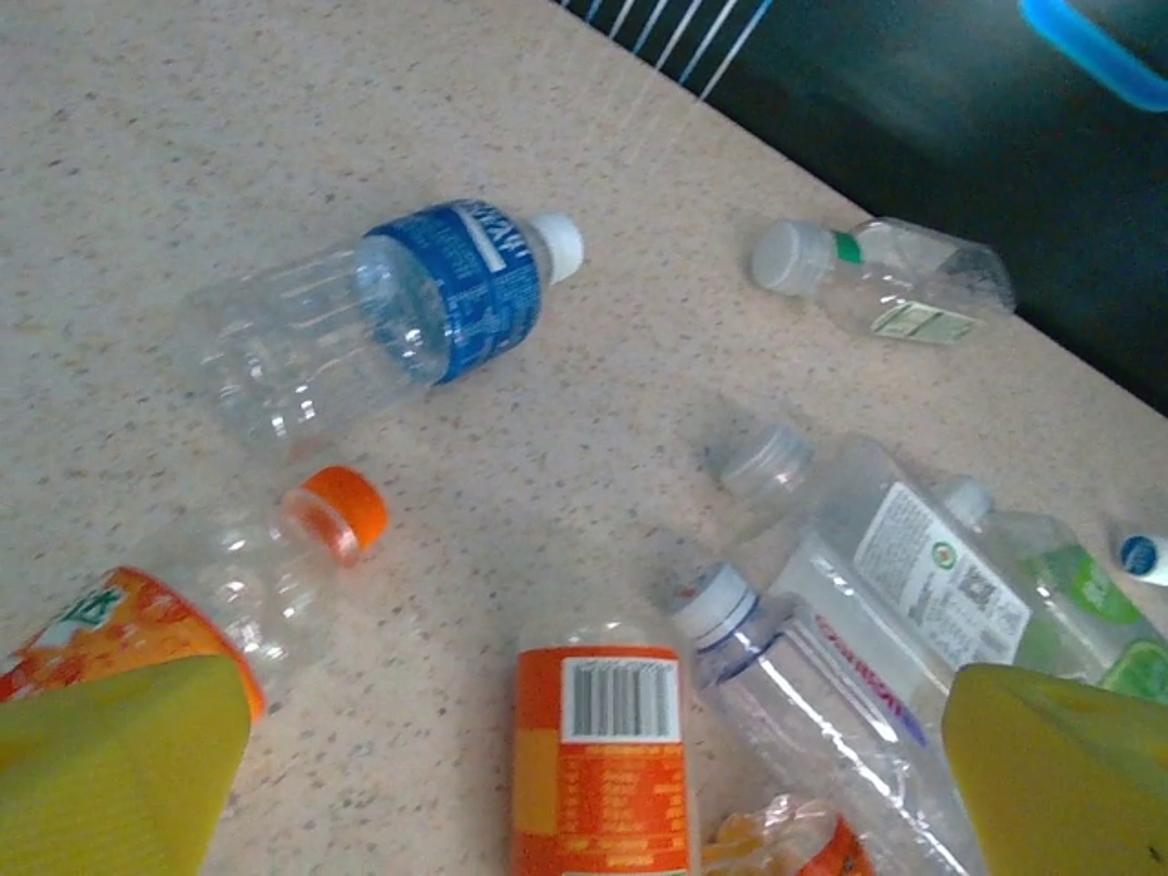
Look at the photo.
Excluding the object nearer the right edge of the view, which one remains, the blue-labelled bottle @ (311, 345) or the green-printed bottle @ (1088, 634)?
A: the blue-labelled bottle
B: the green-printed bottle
A
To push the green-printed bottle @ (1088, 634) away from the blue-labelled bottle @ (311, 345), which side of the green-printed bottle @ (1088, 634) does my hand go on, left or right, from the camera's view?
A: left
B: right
A
